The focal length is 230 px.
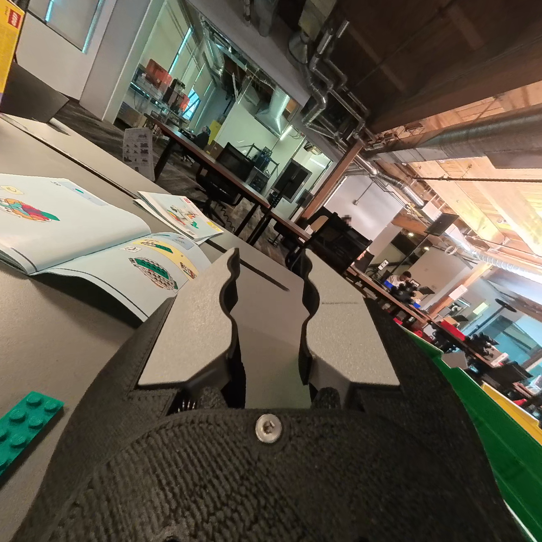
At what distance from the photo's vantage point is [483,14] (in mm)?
2163

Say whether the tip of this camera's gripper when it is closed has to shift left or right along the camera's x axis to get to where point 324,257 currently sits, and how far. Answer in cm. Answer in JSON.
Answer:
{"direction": "right", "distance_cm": 49.7}

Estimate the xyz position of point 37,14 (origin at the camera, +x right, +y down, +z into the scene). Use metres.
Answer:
(-2.931, -3.226, 2.860)

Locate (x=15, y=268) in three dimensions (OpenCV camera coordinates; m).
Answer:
(-0.182, -0.002, 0.163)

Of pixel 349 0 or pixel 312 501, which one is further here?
pixel 349 0

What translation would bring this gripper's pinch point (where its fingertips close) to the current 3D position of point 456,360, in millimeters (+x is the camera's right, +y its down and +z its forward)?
(2859, 1388, 3344)

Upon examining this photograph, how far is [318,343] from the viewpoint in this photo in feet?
0.244

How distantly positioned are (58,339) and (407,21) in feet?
14.874

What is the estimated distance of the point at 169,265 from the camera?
24.7 centimetres

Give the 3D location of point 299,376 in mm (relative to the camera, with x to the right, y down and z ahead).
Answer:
(34, 125, 269)

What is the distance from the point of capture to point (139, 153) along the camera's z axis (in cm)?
205.9

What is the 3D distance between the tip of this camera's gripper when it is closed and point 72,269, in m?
0.149

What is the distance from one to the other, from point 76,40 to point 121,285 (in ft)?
18.247

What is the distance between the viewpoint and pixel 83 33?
11.352ft

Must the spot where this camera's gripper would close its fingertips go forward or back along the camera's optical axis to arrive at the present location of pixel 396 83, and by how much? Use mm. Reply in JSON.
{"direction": "forward", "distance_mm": 3243}

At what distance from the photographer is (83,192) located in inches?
11.75

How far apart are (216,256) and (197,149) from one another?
1979mm

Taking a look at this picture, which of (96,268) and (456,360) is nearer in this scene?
(96,268)

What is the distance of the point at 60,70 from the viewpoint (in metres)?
3.425

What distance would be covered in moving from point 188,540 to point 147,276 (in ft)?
0.668

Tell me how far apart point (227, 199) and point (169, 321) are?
2926 mm

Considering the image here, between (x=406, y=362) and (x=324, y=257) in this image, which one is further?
(x=324, y=257)

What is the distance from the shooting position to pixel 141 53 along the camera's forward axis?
4044 millimetres

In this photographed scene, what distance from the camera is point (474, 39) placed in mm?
2267

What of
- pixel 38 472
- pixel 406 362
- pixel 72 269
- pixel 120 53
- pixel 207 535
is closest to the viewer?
pixel 207 535

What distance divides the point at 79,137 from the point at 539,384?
6963mm

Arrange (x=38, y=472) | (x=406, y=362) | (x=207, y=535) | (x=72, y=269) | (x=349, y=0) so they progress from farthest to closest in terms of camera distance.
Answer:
(x=349, y=0) > (x=72, y=269) > (x=38, y=472) > (x=406, y=362) > (x=207, y=535)
